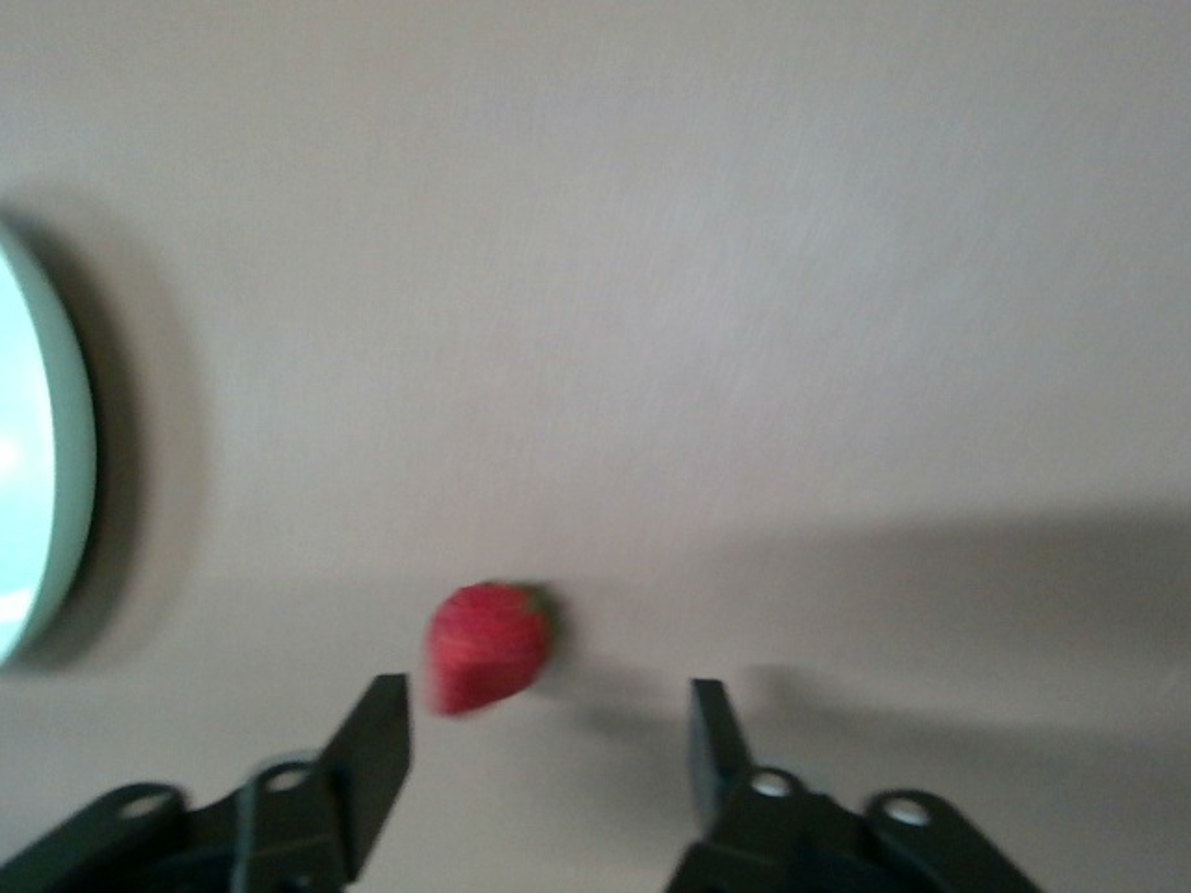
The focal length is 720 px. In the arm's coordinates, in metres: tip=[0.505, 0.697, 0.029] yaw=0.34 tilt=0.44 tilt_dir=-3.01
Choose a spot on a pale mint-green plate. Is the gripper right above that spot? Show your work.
Pale mint-green plate: pixel (47, 419)
Where the gripper would land: (614, 664)
Error right in the picture ≈ -0.202 m
Error up in the picture ≈ 0.070 m
Picture right, in the arm's axes = (cos(yaw), sin(yaw)) = (cos(0.34), sin(0.34)) = (0.943, 0.333)
Picture up, in the arm's axes = (-sin(yaw), cos(yaw)) = (-0.333, 0.943)
Move = error right · picture right + error up · picture up = -0.202 · (0.943, 0.333) + 0.070 · (-0.333, 0.943) = (-0.214, -0.001) m
New position = tip + move = (0.505, 0.697) + (-0.214, -0.001) = (0.291, 0.696) m
Distance to move = √((-0.214)² + (-0.001)²) = 0.214 m
Lined up (within 0.02 m)? 0.214 ≥ 0.02, so no
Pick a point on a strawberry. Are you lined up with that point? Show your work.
Strawberry: pixel (490, 637)
Where the gripper would land: (614, 664)
Error right in the picture ≈ -0.024 m
Error up in the picture ≈ 0.011 m
Picture right, in the arm's axes = (cos(yaw), sin(yaw)) = (cos(0.34), sin(0.34)) = (0.943, 0.333)
Picture up, in the arm's axes = (-sin(yaw), cos(yaw)) = (-0.333, 0.943)
Move = error right · picture right + error up · picture up = -0.024 · (0.943, 0.333) + 0.011 · (-0.333, 0.943) = (-0.026, 0.002) m
New position = tip + move = (0.505, 0.697) + (-0.026, 0.002) = (0.479, 0.699) m
Distance to move = √((-0.026)² + 0.002²) = 0.026 m
Lined up (within 0.02 m)? 0.026 ≥ 0.02, so no
